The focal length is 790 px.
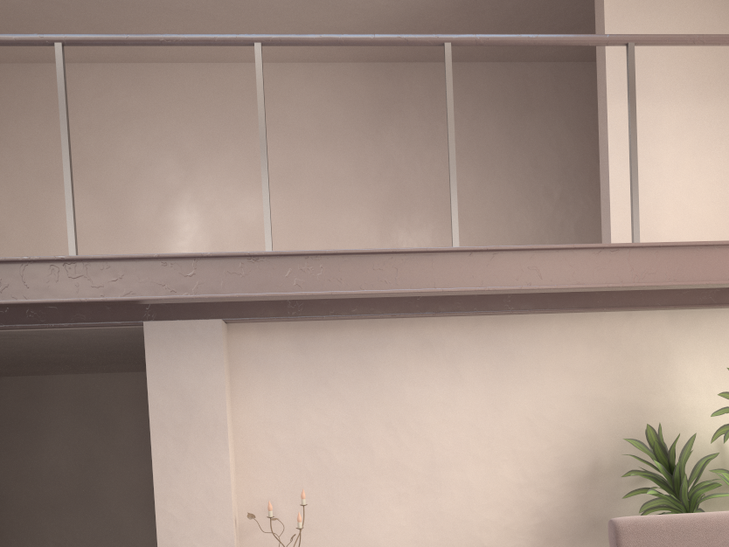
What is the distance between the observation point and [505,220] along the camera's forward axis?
650 cm

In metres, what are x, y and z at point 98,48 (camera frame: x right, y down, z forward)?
(-1.89, -1.53, 6.47)

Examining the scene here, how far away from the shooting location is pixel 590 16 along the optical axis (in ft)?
20.1

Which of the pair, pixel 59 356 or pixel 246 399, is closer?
pixel 246 399

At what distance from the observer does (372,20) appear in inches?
242

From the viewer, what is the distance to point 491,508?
4275 mm

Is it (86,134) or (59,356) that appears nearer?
(59,356)

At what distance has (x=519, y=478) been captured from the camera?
4315 millimetres

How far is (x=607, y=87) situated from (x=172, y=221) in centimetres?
331

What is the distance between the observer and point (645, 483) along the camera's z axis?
432 centimetres

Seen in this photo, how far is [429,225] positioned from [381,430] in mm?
2479

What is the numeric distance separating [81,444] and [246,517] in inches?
116

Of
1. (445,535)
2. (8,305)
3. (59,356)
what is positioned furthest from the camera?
(59,356)

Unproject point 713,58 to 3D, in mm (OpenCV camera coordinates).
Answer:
(2024, -1209, 4930)

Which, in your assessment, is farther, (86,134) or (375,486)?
(86,134)

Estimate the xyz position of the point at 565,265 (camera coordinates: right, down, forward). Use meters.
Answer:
(0.95, -0.04, 3.84)

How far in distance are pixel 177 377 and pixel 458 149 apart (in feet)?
10.8

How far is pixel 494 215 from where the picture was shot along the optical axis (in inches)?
256

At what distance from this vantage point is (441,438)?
4353 millimetres

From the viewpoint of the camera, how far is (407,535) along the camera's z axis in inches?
167

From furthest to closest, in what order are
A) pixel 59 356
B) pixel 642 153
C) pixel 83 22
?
pixel 83 22 → pixel 59 356 → pixel 642 153

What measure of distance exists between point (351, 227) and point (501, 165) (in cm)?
127

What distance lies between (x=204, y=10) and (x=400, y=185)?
1758 mm
